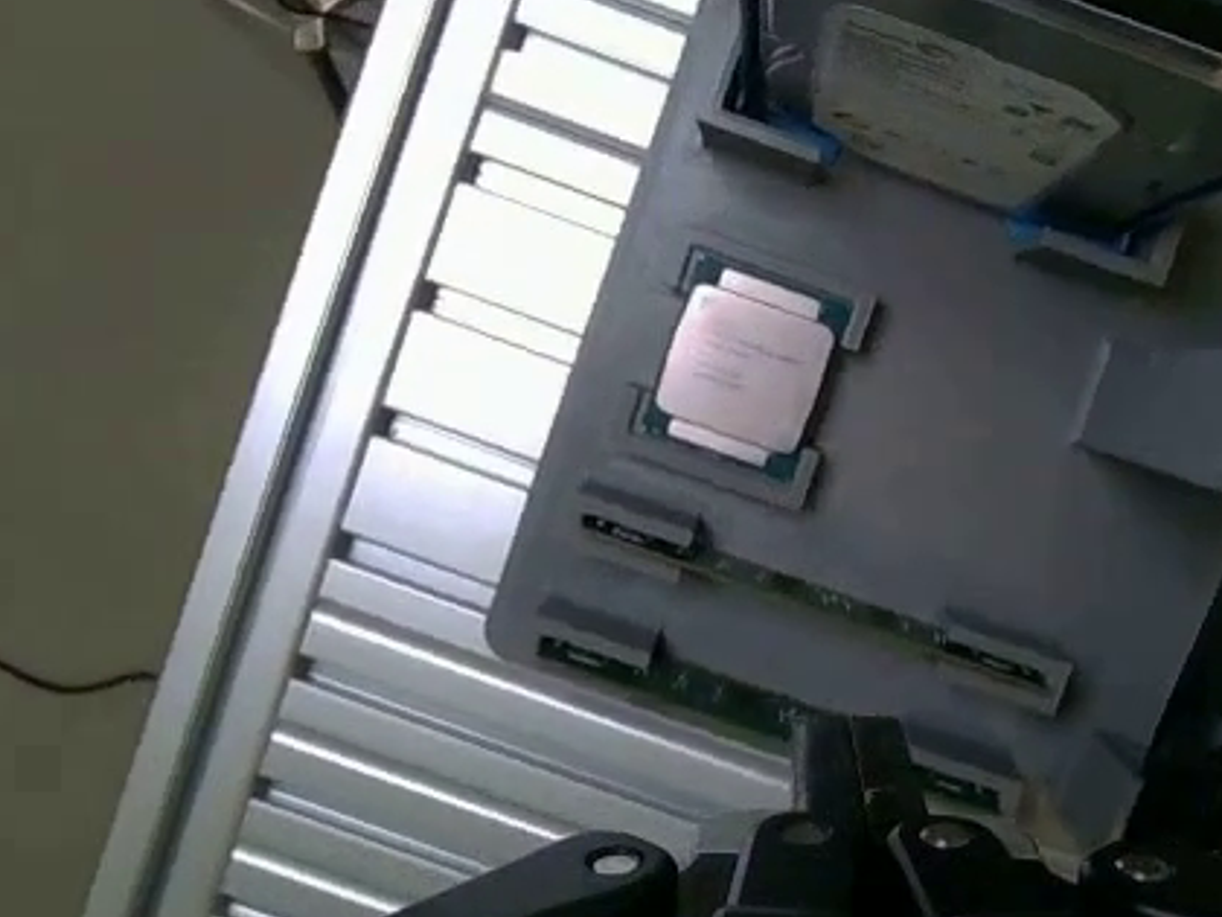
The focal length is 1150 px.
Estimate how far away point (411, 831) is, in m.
0.35
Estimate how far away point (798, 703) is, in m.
0.34
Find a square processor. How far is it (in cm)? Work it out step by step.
Pixel: (749, 353)
Endpoints: (716, 453), (773, 285)
Span in pixels = √((773 − 716)² + (453 − 285)²) = 177 px
Physical span ≈ 4.9 cm
Distance = focal length × physical span ÷ span in pixels = 1150 × 4.9 ÷ 177 = 31.8 cm
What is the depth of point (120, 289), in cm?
118.4
